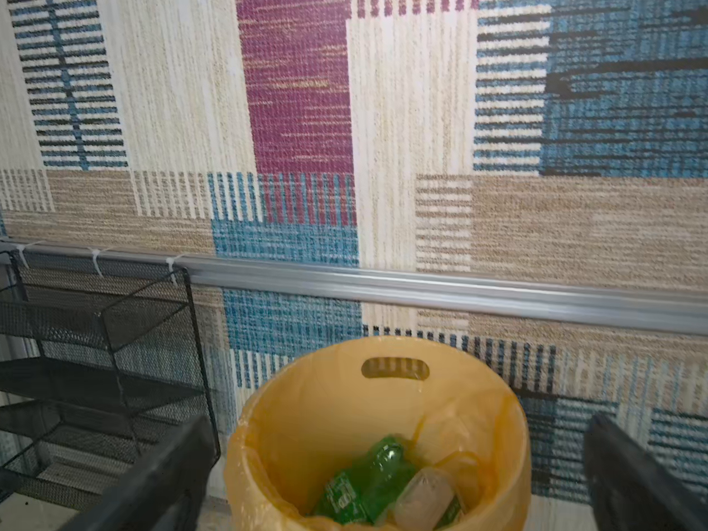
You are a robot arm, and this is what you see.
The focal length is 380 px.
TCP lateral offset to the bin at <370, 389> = left: 0.035 m
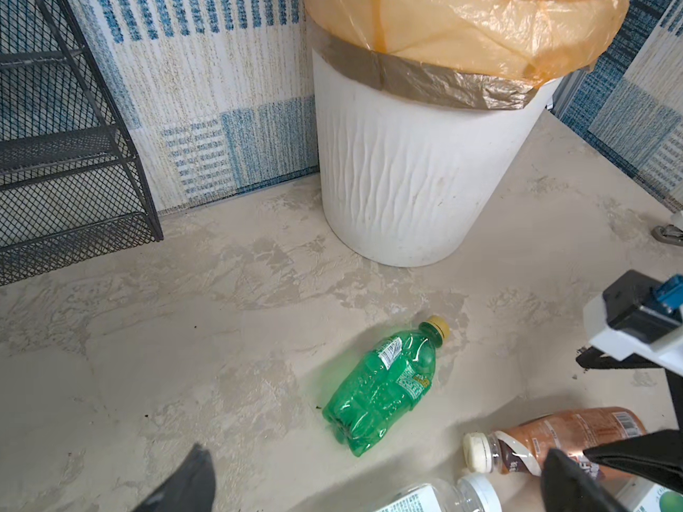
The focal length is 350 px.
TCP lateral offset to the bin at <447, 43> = right: 0.050 m
